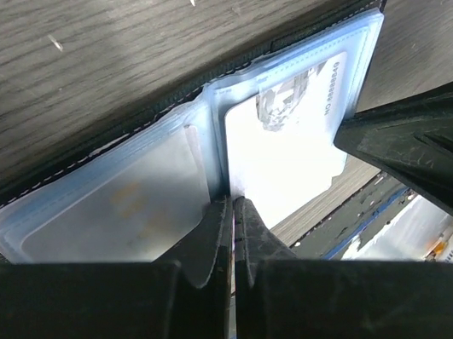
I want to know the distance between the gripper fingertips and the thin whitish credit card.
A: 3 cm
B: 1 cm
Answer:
A
